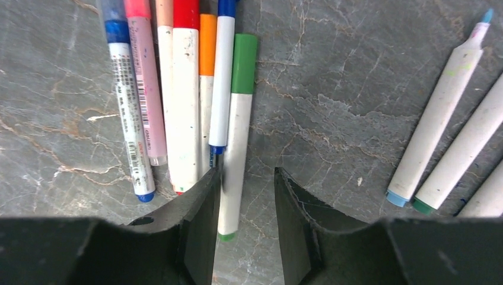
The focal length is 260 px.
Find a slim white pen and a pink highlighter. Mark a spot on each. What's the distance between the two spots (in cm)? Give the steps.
Slim white pen: pixel (467, 53), depth ≈ 13.1 cm
Pink highlighter: pixel (139, 15), depth ≈ 13.0 cm
Offset in the image plane ≈ 16.9 cm
Depth offset = 13.1 − 13.0 = 0.1 cm
Total distance = √(offset in the image plane² + depth offset²) = √(16.9² + 0.1²) = 16.9 cm
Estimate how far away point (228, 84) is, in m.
0.14
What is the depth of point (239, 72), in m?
0.14
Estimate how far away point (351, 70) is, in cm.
14.3
